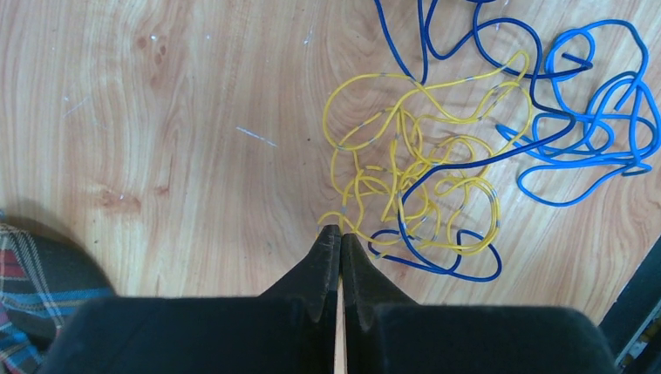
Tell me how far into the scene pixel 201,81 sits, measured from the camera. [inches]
7.6 in
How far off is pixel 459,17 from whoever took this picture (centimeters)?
16.6 cm
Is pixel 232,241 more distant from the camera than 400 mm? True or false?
false
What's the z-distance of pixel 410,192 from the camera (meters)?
0.195 m
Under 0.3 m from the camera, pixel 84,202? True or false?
true
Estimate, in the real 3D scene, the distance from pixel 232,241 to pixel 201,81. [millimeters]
90 mm
